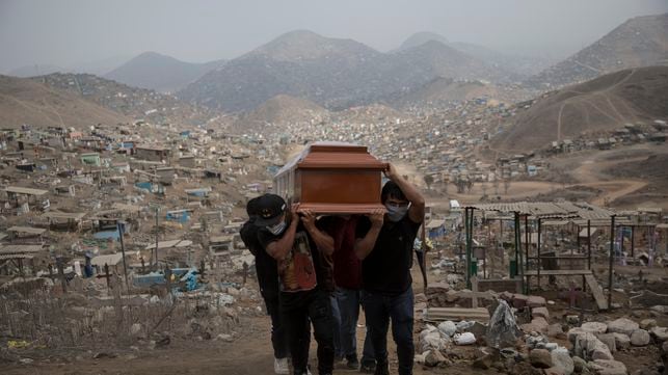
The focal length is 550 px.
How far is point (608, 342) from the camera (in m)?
5.77
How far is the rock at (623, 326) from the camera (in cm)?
618.8
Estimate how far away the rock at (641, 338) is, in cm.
593.4
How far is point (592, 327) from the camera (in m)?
6.21
